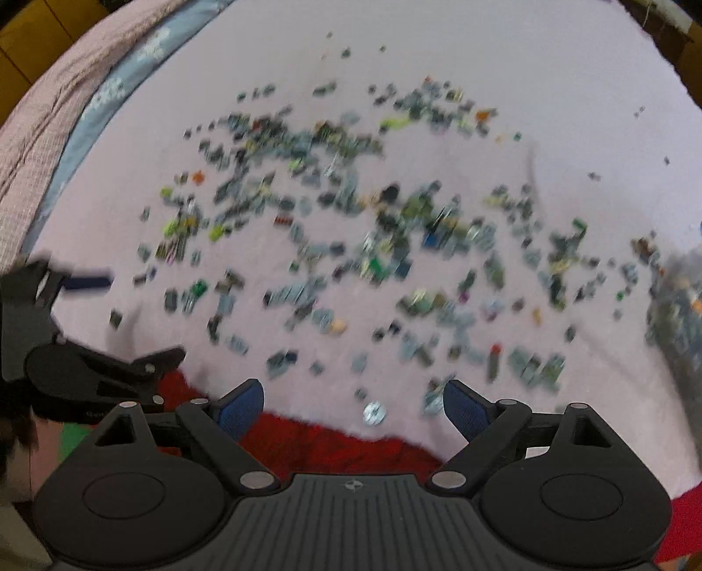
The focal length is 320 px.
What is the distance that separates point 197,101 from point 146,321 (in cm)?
34.1

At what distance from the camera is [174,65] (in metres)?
0.46

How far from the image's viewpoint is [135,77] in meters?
0.44

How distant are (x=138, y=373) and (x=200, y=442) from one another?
149mm

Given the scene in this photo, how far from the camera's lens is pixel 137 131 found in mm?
391

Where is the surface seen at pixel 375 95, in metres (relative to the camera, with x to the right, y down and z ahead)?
(0.023, -0.257, 0.338)

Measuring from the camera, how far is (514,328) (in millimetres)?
251

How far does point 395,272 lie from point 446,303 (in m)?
0.05

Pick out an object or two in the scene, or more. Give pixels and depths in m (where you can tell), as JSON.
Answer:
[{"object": "red blanket", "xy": [329, 444], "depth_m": 0.240}, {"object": "clear container", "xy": [680, 308]}]

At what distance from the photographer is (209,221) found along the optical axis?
307 millimetres

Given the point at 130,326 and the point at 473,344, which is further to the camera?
the point at 130,326

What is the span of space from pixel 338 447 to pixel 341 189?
0.754ft

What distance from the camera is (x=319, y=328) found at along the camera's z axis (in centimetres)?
26.5

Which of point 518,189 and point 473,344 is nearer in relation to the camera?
point 473,344

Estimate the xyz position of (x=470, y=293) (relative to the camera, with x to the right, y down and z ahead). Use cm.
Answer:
(9.5, -1.2, 26.2)

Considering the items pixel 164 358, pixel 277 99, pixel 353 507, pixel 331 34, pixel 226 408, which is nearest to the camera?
pixel 353 507

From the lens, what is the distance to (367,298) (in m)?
0.27

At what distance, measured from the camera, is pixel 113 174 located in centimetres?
36.6
